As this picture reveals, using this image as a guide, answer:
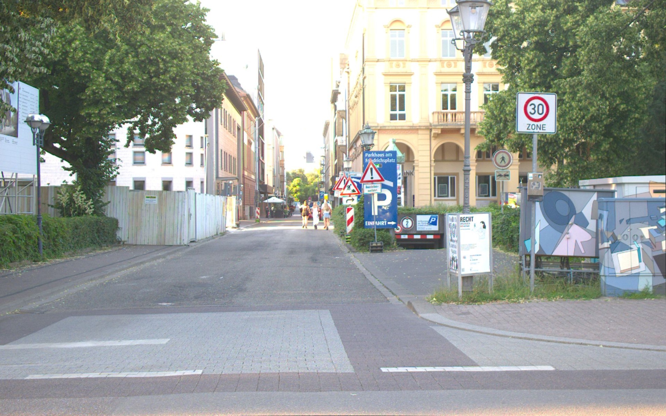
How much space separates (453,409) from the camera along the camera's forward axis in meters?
8.33

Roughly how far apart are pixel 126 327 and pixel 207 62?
86.4 feet

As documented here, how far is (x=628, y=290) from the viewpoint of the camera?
1679 cm

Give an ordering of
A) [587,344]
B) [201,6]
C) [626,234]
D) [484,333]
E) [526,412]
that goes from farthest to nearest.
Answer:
[201,6] > [626,234] > [484,333] > [587,344] > [526,412]

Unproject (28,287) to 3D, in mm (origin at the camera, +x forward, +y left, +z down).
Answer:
(21411, 5451, 1496)

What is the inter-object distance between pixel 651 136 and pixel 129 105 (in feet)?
91.6

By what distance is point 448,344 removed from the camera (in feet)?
40.9

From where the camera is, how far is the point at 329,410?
8.11 meters

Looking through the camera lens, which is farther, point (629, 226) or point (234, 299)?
point (234, 299)

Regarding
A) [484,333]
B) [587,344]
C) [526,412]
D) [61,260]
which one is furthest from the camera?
[61,260]

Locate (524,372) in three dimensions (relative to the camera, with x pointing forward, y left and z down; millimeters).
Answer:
(10194, -1662, 1438)

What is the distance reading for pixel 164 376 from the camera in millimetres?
10165

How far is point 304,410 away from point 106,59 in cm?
3151

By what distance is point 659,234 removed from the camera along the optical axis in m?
16.9

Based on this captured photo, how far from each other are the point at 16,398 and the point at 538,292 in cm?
959

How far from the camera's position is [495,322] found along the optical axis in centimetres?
1475

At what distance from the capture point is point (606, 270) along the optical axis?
65.4 ft

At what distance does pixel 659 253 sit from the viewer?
16891mm

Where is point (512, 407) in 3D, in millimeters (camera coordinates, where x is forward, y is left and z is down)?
(8338, -1274, 1417)

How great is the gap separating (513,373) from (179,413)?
330 cm

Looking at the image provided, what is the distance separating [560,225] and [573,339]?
5.21 m

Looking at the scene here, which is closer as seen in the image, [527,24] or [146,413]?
[146,413]

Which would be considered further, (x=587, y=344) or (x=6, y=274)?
(x=6, y=274)
